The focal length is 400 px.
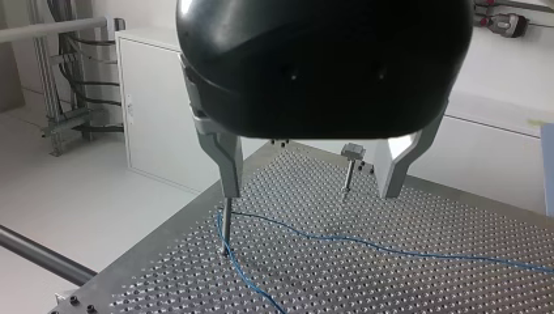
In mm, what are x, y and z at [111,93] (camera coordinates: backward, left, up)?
(-2189, 933, 417)

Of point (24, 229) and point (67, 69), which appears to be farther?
point (67, 69)

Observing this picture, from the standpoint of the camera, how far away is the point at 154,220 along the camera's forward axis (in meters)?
1.76

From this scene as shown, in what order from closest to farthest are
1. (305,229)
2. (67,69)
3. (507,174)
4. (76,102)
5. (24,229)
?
1. (305,229)
2. (507,174)
3. (24,229)
4. (67,69)
5. (76,102)

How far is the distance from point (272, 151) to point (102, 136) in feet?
5.67

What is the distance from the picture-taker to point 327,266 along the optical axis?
0.66 m

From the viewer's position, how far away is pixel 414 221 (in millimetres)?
805

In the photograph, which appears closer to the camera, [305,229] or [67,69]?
[305,229]

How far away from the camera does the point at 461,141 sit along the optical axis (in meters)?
1.32

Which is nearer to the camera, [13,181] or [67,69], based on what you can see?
[13,181]

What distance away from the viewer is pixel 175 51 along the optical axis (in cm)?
165.9

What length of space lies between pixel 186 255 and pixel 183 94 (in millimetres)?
1216

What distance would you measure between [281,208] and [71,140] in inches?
75.35

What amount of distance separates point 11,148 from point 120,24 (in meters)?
0.91

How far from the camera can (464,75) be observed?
1479mm

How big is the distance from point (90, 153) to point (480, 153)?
1.92 m

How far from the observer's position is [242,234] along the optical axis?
2.320 feet

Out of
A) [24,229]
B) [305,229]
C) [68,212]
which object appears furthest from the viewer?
[68,212]

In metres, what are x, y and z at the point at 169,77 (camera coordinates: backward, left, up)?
(-1.728, 0.488, 0.398)

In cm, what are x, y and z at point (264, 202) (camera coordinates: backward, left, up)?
(-80.7, 3.5, -6.6)

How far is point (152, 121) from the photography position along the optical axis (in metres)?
1.89

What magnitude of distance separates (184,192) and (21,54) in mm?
1422

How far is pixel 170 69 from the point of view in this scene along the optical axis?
1.71 meters
